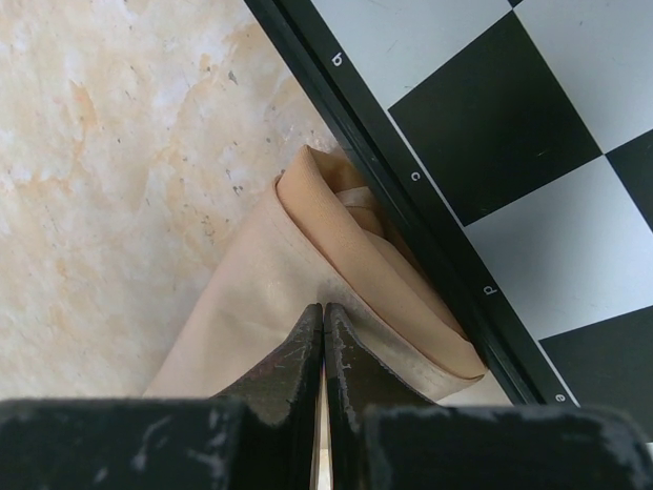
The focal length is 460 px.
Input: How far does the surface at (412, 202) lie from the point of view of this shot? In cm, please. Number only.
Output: 12.0
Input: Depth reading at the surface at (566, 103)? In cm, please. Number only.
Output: 9.3
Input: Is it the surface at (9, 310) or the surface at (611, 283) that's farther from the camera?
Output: surface at (9, 310)
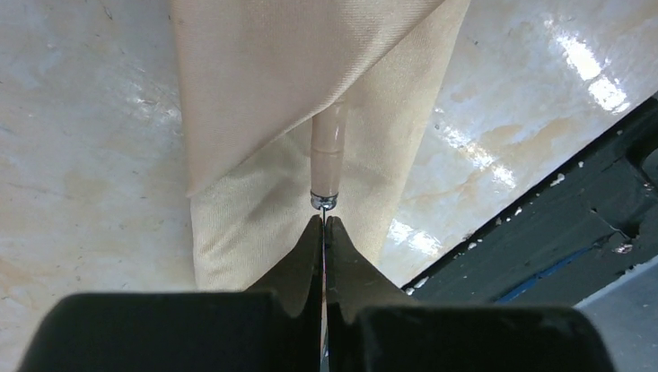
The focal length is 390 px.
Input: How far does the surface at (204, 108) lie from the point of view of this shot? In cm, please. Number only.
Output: 12.4
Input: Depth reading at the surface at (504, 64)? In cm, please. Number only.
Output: 14.3
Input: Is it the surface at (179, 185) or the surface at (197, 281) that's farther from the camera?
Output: surface at (197, 281)
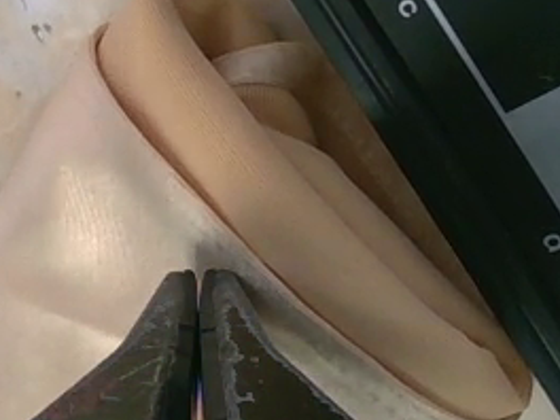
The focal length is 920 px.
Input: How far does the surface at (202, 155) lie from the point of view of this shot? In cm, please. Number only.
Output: 13.5
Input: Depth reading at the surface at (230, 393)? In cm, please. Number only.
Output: 9.3
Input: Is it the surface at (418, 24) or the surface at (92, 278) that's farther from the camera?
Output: surface at (92, 278)
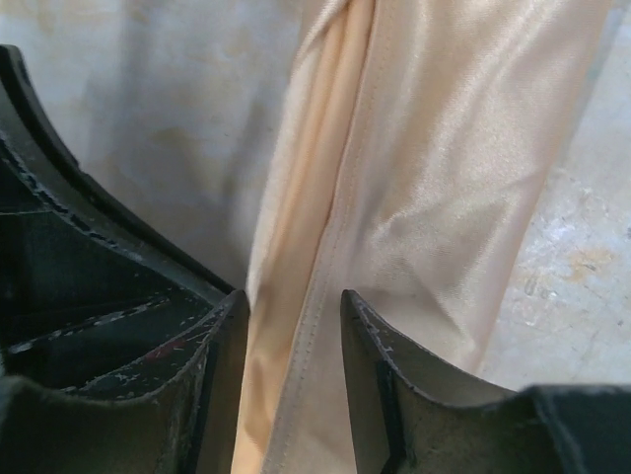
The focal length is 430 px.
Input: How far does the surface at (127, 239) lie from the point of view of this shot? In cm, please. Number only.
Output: 12.8
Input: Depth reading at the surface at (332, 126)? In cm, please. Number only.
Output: 14.1
